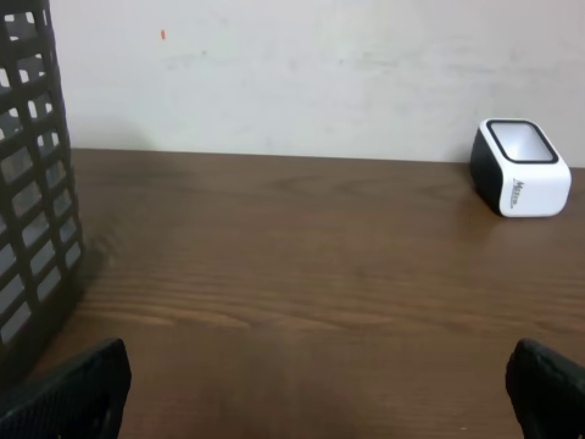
Which of the surface at column 14, row 205 and the surface at column 251, row 59 is at the front, depth-wise? The surface at column 14, row 205
Is the surface at column 201, row 46 in excess of 300 mm from the lens? (yes/no) Yes
Could you figure out which of the surface at column 234, row 154 and the surface at column 102, row 183 is farther away? The surface at column 234, row 154
